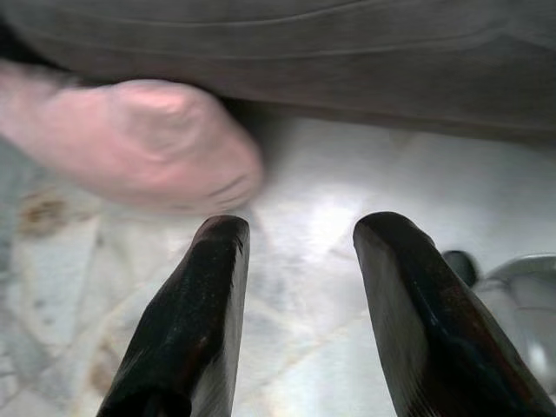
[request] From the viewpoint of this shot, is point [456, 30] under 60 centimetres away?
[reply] Yep
